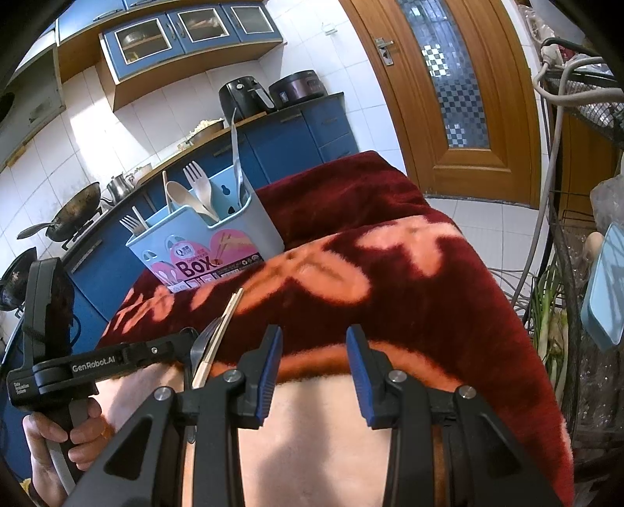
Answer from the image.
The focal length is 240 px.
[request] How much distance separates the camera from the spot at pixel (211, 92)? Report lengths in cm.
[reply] 108.7cm
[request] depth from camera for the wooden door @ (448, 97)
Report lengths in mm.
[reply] 850mm
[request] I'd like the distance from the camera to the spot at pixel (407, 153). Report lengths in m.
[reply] 1.240m
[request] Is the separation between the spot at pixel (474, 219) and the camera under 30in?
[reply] No
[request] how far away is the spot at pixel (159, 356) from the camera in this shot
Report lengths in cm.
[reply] 15.9cm
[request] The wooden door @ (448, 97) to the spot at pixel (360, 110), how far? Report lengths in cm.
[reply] 55.0cm
